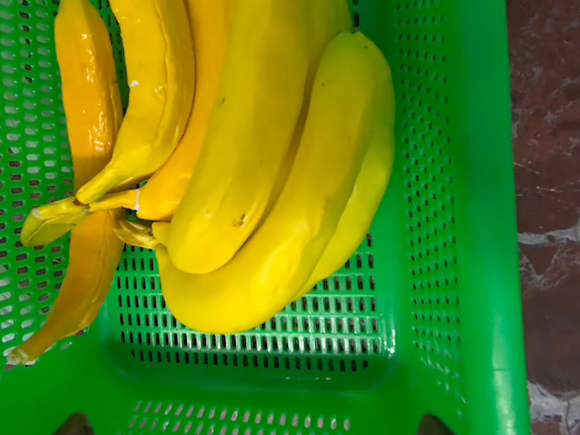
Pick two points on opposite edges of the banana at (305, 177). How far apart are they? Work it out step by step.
Actual span ≈ 13.4 cm
Edge pixels: (182, 322), (385, 84)
Span in pixels = √((385 - 182)² + (322 - 84)²) = 313 px
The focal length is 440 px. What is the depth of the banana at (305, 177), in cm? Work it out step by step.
Depth = focal length × actual span / span in pixels = 440 × 13.4 / 313 = 18.8 cm
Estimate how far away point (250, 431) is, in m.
0.248
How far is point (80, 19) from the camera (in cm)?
23.7
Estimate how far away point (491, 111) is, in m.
0.148
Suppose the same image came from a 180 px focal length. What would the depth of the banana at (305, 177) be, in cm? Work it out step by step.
Depth = focal length × actual span / span in pixels = 180 × 13.4 / 313 = 7.7 cm
